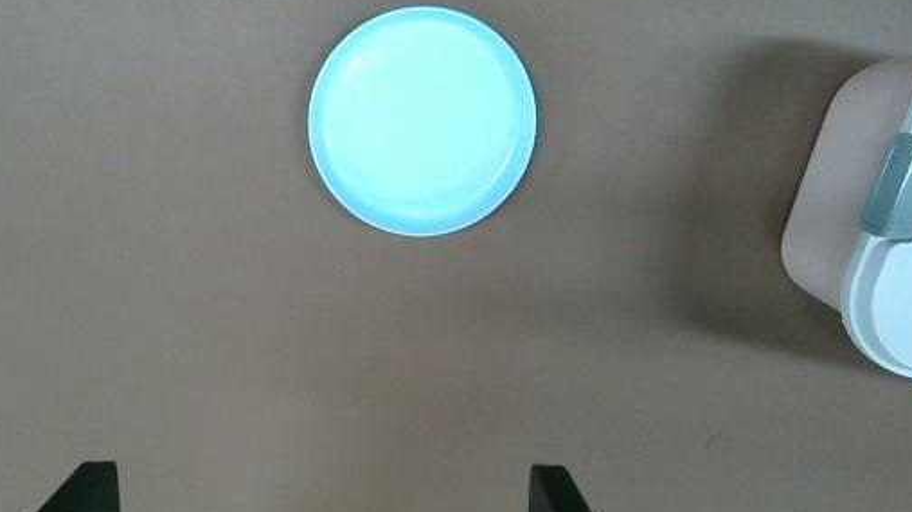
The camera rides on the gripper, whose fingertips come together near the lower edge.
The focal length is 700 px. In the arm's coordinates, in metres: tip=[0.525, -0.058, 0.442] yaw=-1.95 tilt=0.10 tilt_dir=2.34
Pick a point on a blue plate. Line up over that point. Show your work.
Blue plate: pixel (423, 117)
Where the gripper would land: (376, 223)
Gap right in the image ≈ 0.041 m
Gap up in the image ≈ 0.087 m
Image right, in the arm's axes = (cos(yaw), sin(yaw)) = (cos(-1.95), sin(-1.95)) = (-0.370, -0.929)
Image up, in the arm's axes = (-sin(yaw), cos(yaw)) = (0.929, -0.370)
Move = gap right × image right + gap up × image up = 0.041 × (-0.370, -0.929) + 0.087 × (0.929, -0.370) = (0.066, -0.070) m
New position = tip + move = (0.525, -0.058) + (0.066, -0.070) = (0.591, -0.128) m
Length of the move = √(0.066² + (-0.070)²) = 0.096 m
Lined up already (within 0.02 m)? 0.096 ≥ 0.02, so no
